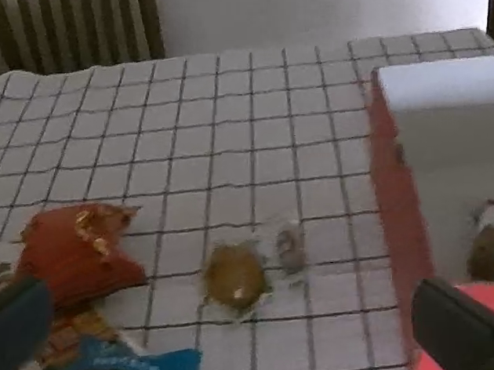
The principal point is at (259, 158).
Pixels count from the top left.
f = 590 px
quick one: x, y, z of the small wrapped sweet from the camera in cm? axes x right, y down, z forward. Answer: [4.0, 6.9, 43.3]
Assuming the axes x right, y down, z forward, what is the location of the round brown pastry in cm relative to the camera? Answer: [0.2, 8.6, 39.5]
